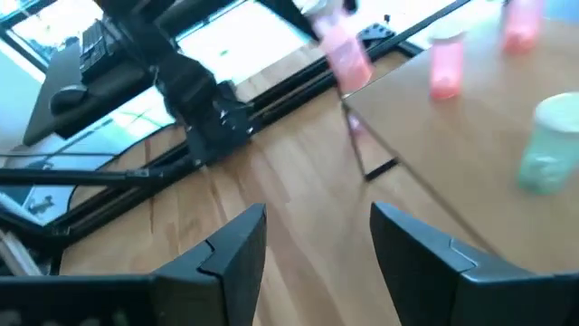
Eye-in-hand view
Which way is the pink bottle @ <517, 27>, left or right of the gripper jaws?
right

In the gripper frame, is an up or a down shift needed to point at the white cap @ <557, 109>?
up

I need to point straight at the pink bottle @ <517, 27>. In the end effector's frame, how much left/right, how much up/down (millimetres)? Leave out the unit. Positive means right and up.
(+180, +77)

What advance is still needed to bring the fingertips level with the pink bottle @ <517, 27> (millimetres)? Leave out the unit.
179

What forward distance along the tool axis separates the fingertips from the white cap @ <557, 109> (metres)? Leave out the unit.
0.054

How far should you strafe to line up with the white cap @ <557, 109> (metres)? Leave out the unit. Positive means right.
+0.124

